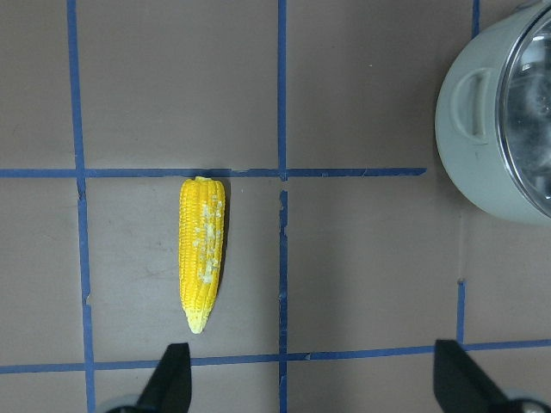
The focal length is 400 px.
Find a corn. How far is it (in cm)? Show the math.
Location: (201, 195)
Edge pixels: (198, 333), (203, 177)
Size in the image = √((203 − 198)² + (333 − 177)²) = 156 px
True size ≈ 18.9 cm
Depth = focal length × true size / size in the image = 400 × 18.9 / 156 = 48.5 cm
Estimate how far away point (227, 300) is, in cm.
50.6
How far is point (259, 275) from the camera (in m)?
0.506
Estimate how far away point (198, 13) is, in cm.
46.6
